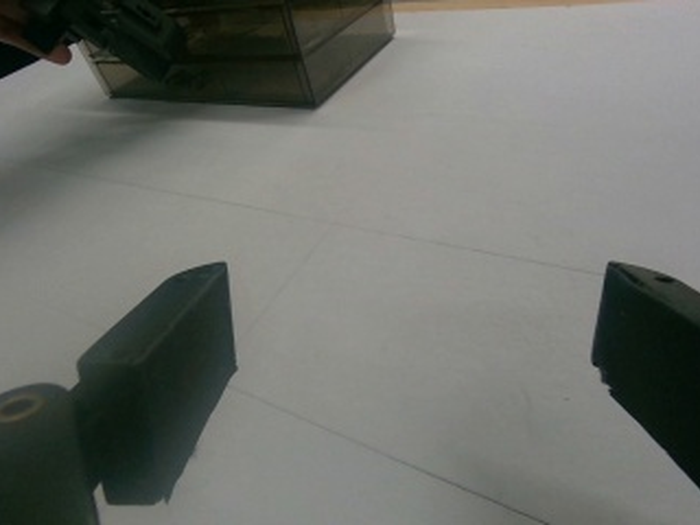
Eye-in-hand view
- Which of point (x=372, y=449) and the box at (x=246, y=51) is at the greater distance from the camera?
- the box at (x=246, y=51)
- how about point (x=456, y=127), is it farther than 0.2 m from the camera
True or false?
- true
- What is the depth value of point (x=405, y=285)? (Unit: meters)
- 0.192 m
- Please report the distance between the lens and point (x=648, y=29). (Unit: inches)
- 12.3 in
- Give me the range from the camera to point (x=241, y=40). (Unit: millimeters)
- 320 mm
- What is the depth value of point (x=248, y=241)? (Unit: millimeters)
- 236 mm
